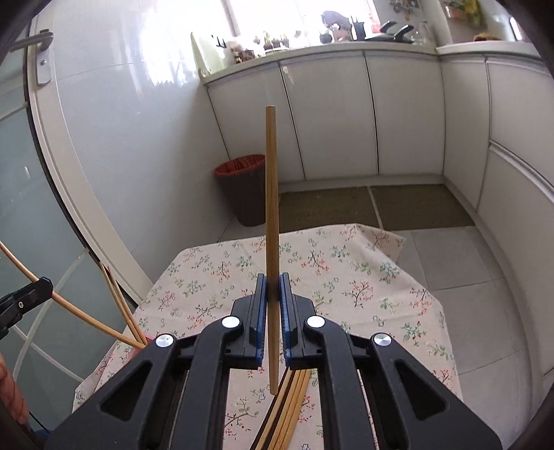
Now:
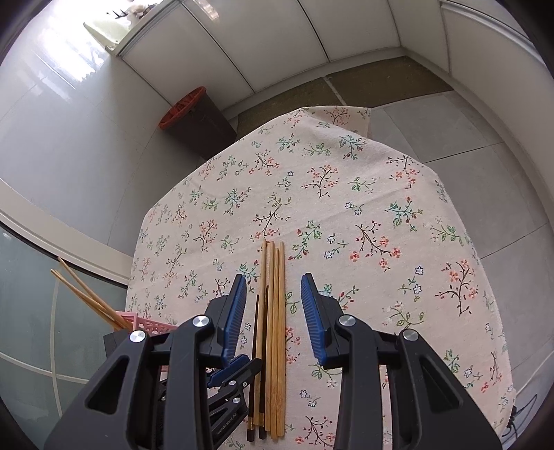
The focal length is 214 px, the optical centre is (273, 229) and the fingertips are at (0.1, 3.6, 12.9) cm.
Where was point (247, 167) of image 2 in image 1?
[300, 260]
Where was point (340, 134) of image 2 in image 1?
[382, 259]
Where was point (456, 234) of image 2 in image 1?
[445, 352]
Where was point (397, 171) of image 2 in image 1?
[416, 300]
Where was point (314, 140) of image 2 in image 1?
[361, 258]
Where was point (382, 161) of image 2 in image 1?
[407, 290]
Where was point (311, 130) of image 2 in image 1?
[361, 249]
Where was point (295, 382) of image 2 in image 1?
[300, 436]
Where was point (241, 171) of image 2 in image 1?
[294, 261]
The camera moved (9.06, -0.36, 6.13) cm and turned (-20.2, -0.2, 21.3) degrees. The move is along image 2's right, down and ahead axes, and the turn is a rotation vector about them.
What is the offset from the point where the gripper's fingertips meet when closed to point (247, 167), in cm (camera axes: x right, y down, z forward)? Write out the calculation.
Same point in image 1: (300, 260)
Lens distortion: small
Corrected for the turn = (300, 260) rotated by (20.2, 0.2, -21.3) degrees = (297, 173)
Disparity in x = 297 - 247 = 50 px
Pixels from centre = 297 - 273 = 24 px
Depth = (focal length × move right - pixels from centre × move ahead) / disparity = (214 × 9.06 - 24 × 6.13) / 50 = (1938.84 - 147.12) / 50 = 1791.72 / 50 = 35.8 cm
Right of the camera ≈ -4.5 cm
Down from the camera ≈ -10.7 cm
Offset = (right, down, depth) - fingertips = (-4.5, -10.7, 35.8) - (0.1, 3.6, 12.9) = (-4.6, -14.3, 22.9) cm
Is that point where the fingertips would close? no
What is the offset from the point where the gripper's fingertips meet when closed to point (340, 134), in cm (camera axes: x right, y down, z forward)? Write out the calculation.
Same point in image 1: (382, 259)
Lens distortion: too large to triangulate
Depth by eye ≈ 28.3 cm
Right of the camera ≈ 10.0 cm
Down from the camera ≈ -14.1 cm
Offset = (right, down, depth) - fingertips = (10.0, -14.1, 28.3) - (0.1, 3.6, 12.9) = (9.9, -17.7, 15.4) cm
Is that point where the fingertips would close? no
